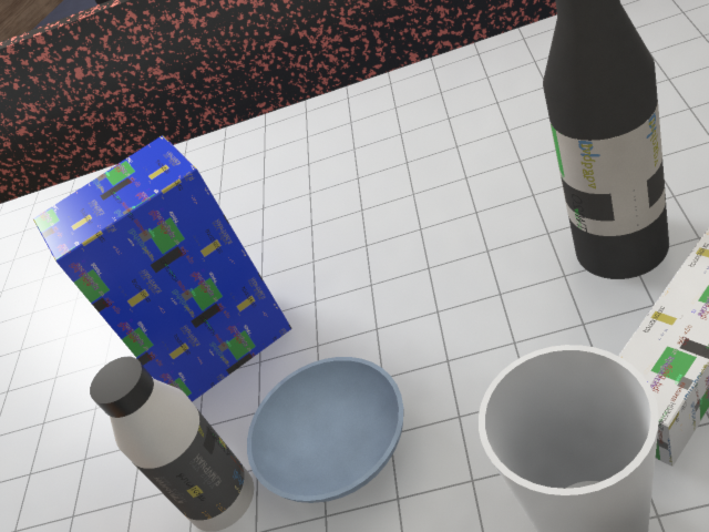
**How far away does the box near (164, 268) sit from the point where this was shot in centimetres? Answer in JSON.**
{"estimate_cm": 49.5}

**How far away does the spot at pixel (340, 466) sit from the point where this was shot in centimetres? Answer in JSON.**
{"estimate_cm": 47.6}

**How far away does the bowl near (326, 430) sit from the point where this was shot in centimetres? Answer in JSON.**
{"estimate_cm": 49.8}

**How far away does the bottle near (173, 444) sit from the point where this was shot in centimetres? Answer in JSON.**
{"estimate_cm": 42.2}

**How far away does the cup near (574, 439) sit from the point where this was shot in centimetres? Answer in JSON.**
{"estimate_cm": 39.8}

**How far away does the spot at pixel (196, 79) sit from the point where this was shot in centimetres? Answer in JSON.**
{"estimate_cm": 89.0}

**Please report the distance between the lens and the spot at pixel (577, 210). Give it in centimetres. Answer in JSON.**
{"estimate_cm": 48.5}

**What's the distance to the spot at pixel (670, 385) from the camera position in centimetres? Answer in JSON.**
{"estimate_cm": 40.1}

